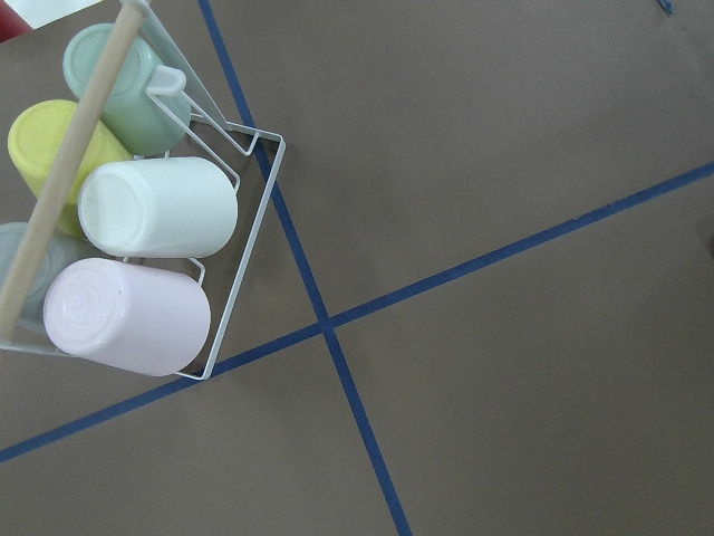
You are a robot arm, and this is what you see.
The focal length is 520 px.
Quick one: depth of the spot at pixel 623,98? Answer in a sentence.

Its depth is about 47 centimetres.

How far does the spot at pixel 351,235 lie from the point of view of this shot? Tell me briefly.

46 centimetres.

depth of the spot at pixel 466,73
Tell me briefly.

Somewhere near 48 centimetres.

